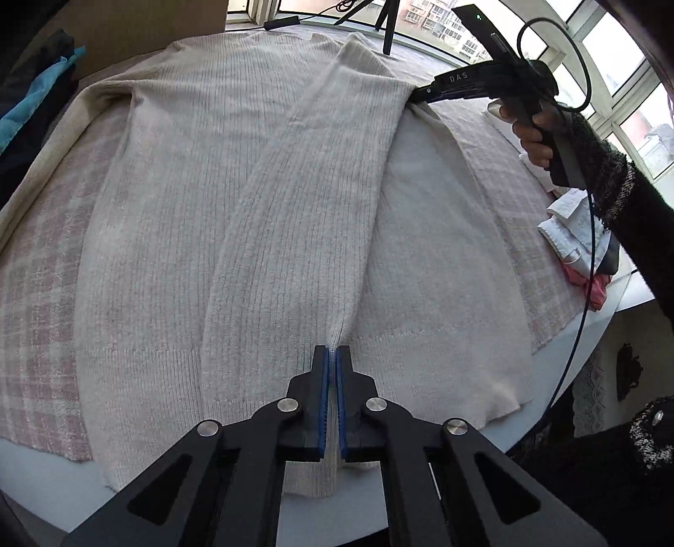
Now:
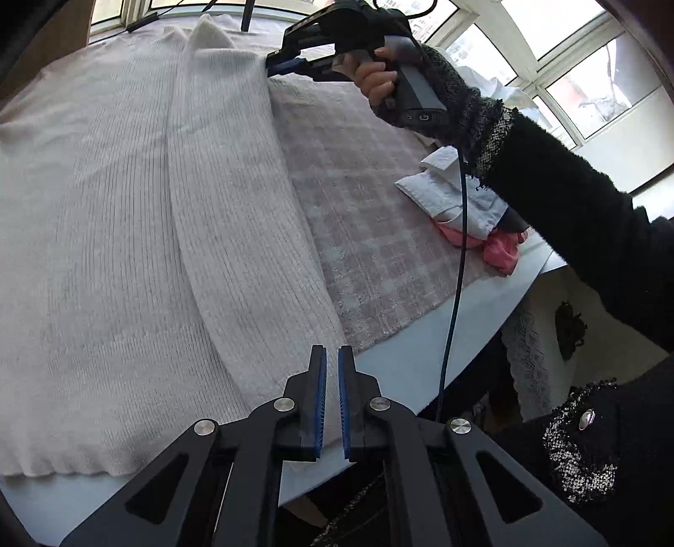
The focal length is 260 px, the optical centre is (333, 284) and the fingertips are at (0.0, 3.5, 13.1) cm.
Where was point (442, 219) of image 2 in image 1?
[568, 260]
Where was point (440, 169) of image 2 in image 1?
[563, 217]
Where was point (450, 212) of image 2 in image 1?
[572, 254]
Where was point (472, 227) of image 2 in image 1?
[583, 268]
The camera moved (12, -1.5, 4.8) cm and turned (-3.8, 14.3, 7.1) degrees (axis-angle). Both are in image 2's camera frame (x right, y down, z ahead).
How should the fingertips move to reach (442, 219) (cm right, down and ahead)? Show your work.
In image 1: (568, 260)
Lens distortion: too large to triangulate
Estimated depth ≈ 25.7 cm
Right of the camera ≈ 11.9 cm
Down from the camera ≈ -7.1 cm
From the fingertips = (right, down, depth) − fingertips = (11.9, -7.1, 25.7) − (0.0, 3.5, 13.1) = (11.9, -10.6, 12.6) cm
Is that point where the fingertips would close? no
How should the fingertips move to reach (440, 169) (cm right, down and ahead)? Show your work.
In image 1: (563, 217)
Lens distortion: too large to triangulate
Estimated depth ≈ 27.4 cm
Right of the camera ≈ 13.0 cm
Down from the camera ≈ -14.1 cm
From the fingertips = (right, down, depth) − fingertips = (13.0, -14.1, 27.4) − (0.0, 3.5, 13.1) = (13.0, -17.6, 14.3) cm
Is that point where the fingertips would close? no
